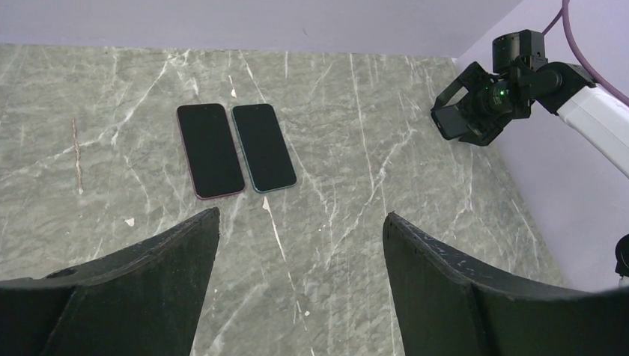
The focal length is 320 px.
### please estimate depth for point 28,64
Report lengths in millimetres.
417

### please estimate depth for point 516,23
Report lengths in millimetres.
734

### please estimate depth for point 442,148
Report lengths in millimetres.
691

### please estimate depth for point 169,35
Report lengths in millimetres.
493

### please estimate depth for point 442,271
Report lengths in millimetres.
81

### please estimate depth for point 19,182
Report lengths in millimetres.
366

